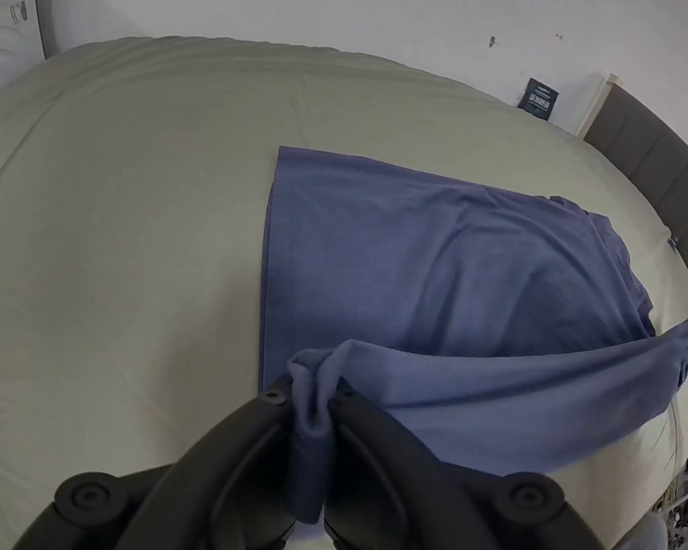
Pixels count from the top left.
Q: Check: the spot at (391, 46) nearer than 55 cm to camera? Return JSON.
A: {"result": false}
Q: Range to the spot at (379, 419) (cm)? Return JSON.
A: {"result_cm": 8.3}
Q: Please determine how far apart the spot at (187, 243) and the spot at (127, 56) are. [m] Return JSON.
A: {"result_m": 0.647}
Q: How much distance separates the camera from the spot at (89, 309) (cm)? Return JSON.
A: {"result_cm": 16.8}
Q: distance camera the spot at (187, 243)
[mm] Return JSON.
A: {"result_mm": 223}
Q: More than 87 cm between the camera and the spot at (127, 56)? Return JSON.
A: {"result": false}
